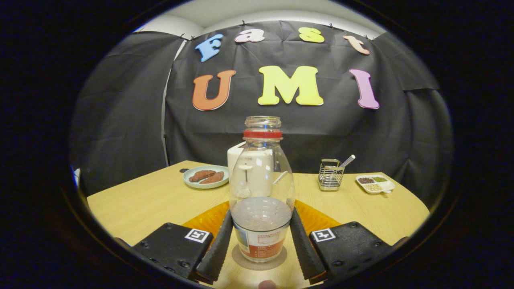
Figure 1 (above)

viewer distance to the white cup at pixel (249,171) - 10.0 centimeters.
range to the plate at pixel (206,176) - 48.5 centimeters.
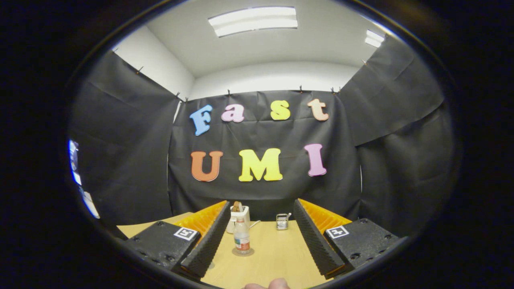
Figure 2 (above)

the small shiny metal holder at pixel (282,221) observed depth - 65.7 centimeters.
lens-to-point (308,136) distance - 110.2 centimeters.
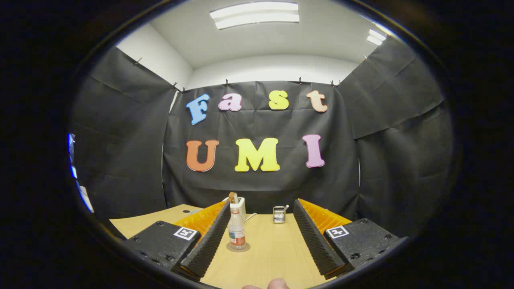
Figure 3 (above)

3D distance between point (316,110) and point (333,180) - 72.7 centimeters.
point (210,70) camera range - 217.2 centimeters.
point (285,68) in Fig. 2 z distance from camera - 197.1 centimeters.
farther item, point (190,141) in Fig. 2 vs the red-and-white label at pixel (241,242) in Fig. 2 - Point (190,141) in Fig. 2.
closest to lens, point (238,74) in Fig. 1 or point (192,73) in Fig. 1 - Point (238,74) in Fig. 1.
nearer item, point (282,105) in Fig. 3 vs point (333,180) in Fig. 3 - Point (333,180) in Fig. 3.
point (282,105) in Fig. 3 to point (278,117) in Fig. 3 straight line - 17.0 centimeters.
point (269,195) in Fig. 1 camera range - 9.7 centimeters.
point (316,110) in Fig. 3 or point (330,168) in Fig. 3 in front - Point (330,168) in Fig. 3.
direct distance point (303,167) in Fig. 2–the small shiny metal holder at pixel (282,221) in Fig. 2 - 51.5 centimeters.
